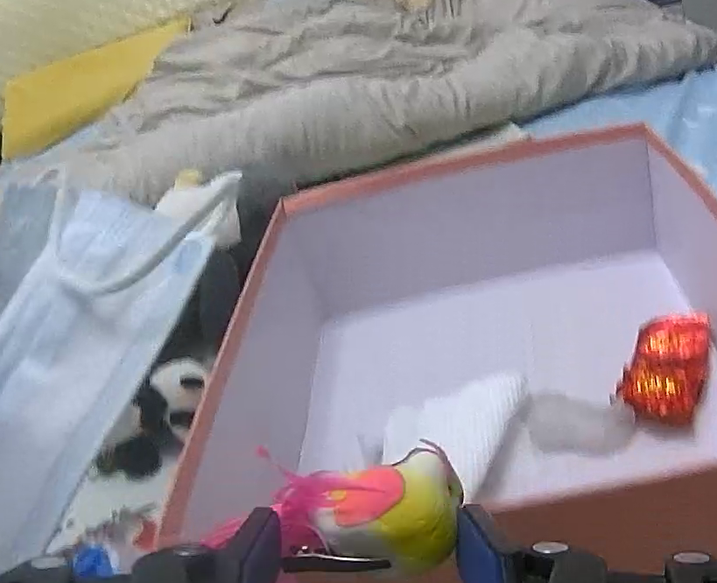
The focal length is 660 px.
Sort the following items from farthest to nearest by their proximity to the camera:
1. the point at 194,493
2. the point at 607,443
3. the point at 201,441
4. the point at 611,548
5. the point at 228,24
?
the point at 228,24
the point at 607,443
the point at 201,441
the point at 194,493
the point at 611,548

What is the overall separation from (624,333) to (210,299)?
0.35 m

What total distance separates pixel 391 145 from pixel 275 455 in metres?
0.49

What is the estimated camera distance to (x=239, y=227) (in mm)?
606

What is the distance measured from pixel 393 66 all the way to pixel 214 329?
1.827 feet

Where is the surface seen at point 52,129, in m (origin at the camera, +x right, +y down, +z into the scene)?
(-0.863, -0.479, 1.671)

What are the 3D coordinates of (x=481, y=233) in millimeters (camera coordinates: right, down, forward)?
(100, -49, 528)

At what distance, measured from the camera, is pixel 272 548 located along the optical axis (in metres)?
0.13

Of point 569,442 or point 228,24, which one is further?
point 228,24

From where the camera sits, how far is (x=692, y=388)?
36.0 cm

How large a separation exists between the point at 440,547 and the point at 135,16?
2056 millimetres

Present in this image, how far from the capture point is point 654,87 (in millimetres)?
808

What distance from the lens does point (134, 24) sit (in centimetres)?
184.0

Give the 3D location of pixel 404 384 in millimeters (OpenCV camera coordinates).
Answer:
(34, 68, 475)

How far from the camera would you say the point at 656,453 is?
0.35 m

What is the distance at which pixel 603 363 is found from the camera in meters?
0.43

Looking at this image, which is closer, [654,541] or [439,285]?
[654,541]

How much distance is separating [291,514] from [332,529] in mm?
11

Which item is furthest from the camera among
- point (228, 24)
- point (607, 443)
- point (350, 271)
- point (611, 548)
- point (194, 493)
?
point (228, 24)

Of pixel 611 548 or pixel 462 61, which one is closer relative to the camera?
pixel 611 548

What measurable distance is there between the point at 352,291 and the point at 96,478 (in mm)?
270

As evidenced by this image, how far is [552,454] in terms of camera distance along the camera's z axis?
375mm

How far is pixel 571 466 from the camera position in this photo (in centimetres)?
36.5
